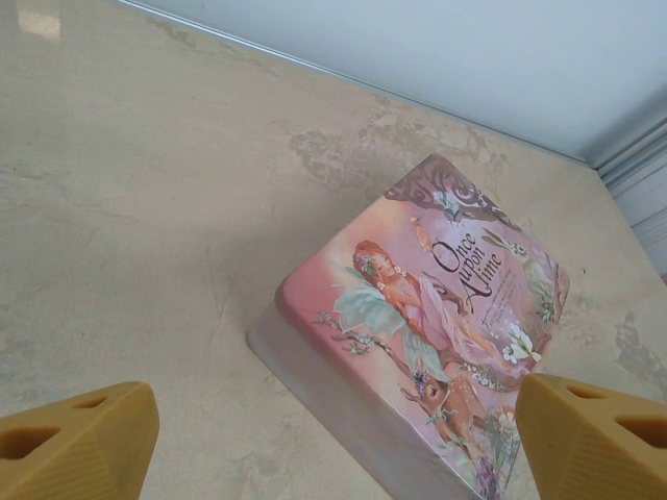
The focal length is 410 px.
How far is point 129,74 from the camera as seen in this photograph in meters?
0.388

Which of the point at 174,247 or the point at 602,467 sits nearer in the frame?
the point at 602,467

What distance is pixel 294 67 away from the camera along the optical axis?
1.698 ft

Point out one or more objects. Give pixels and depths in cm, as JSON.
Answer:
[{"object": "tin", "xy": [438, 313], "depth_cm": 28.4}]

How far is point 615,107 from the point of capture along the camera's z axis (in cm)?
78.1

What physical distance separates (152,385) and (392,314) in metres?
0.161

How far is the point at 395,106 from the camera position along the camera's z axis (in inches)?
22.73

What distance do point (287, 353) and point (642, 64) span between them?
808mm

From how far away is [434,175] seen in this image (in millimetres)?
371

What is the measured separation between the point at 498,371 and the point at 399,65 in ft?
1.719

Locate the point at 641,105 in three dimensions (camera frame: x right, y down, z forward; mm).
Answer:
(606, -275, 780)

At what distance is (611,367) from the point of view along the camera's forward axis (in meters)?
0.484

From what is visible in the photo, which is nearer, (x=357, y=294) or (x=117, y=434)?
(x=117, y=434)

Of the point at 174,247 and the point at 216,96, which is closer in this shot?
the point at 174,247

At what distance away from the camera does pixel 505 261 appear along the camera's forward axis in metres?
0.351

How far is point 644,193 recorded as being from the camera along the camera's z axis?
77.3 cm

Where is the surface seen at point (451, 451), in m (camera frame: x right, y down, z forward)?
(0.070, 0.117, 0.231)

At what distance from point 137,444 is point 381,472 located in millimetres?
235
